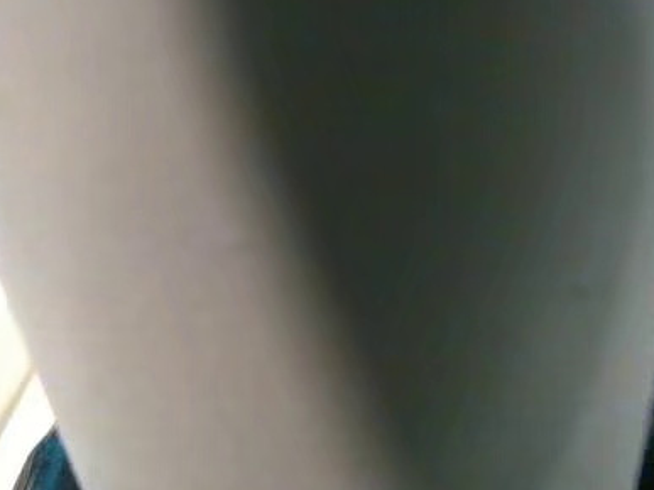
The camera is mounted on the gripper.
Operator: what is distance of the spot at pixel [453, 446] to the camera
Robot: ~56 mm
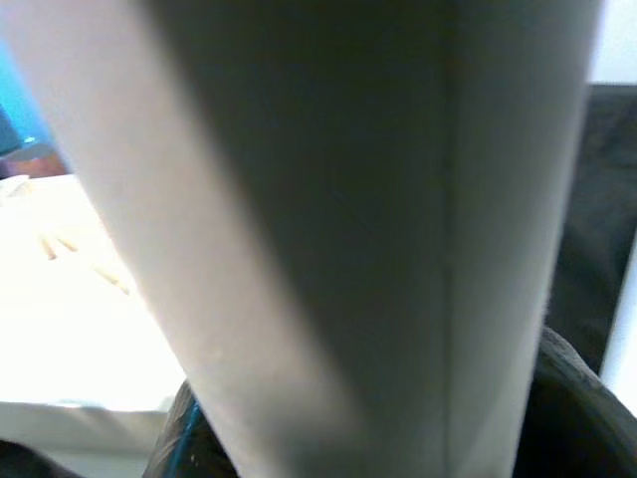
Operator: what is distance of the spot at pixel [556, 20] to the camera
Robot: ~48 mm
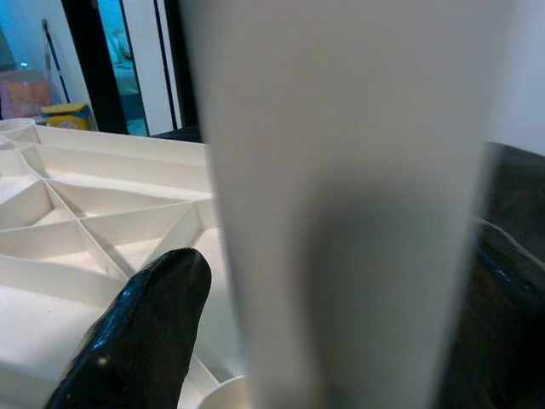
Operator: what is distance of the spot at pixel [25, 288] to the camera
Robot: ~208 mm
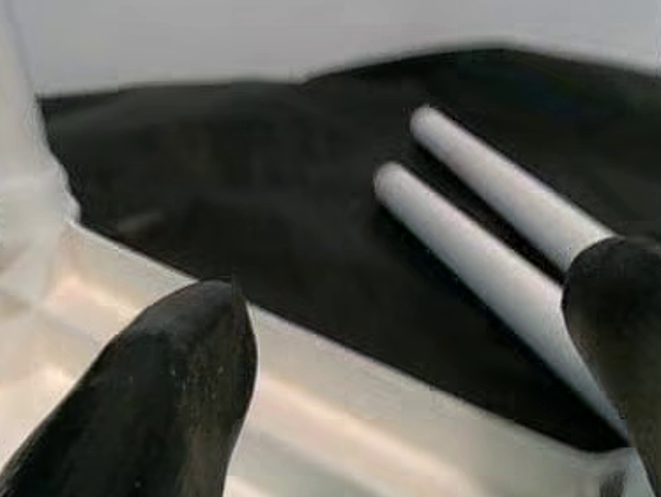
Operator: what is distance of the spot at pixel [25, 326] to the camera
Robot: ~269 mm
